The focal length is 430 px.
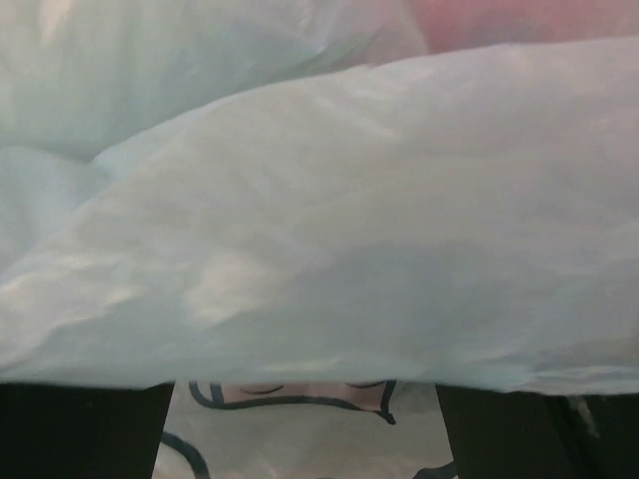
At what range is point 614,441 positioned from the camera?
0.058 meters

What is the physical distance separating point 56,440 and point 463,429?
0.303 ft

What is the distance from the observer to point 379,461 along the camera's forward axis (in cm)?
18.8

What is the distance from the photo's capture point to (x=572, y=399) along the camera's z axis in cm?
6.7

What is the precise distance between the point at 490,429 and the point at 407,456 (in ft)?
0.349

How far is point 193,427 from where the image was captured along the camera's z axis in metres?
0.191

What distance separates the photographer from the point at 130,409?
10.1 centimetres

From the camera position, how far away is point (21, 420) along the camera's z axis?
0.063m

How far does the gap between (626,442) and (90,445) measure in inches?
3.53

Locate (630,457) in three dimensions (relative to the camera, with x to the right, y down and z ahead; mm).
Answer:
(41, 29, 58)

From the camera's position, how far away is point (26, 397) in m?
0.065

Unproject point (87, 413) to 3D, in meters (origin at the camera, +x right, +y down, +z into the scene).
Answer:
(-0.045, 0.034, 0.081)

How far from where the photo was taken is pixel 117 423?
0.094 meters

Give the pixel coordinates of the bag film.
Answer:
(306, 230)
